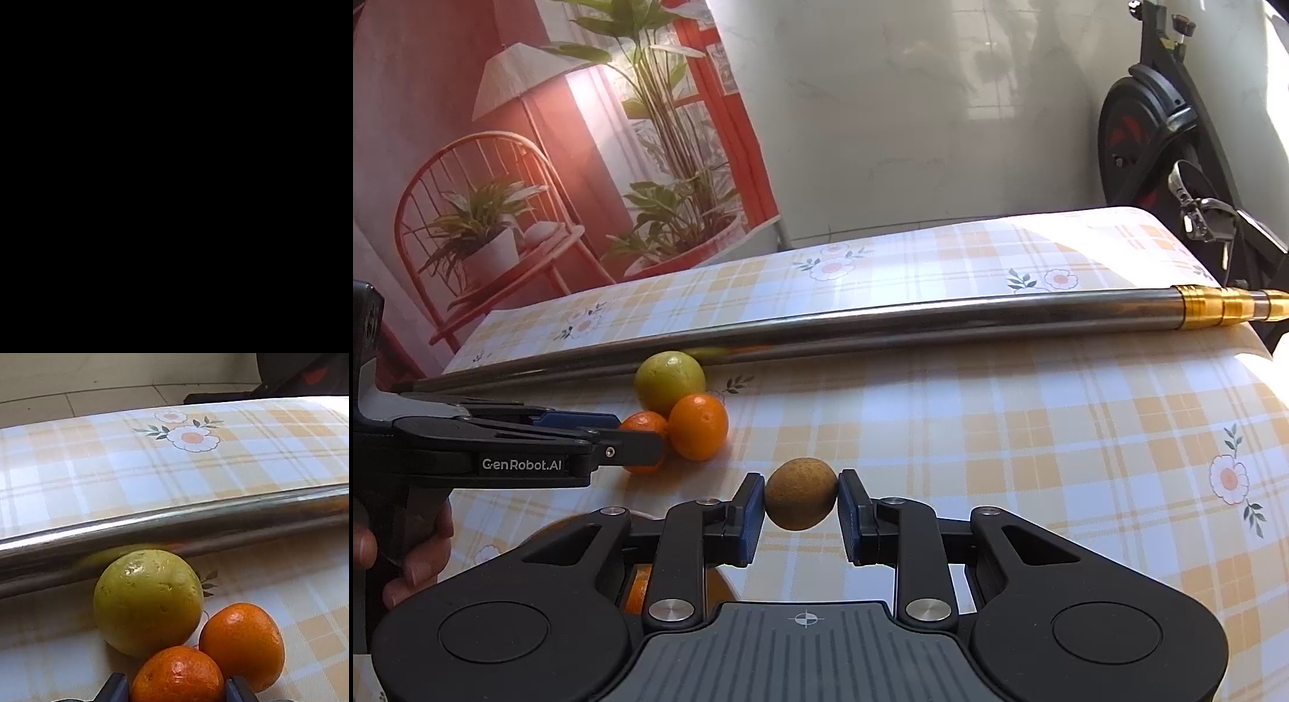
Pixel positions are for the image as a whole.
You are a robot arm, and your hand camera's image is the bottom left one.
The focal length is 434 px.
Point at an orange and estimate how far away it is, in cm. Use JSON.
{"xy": [243, 645], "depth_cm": 16.8}
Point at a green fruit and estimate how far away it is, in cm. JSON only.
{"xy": [148, 607], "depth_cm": 17.0}
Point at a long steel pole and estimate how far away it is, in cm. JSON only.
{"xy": [124, 537], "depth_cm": 20.0}
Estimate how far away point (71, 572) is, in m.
0.20
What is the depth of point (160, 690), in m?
0.14
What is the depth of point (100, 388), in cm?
125.0
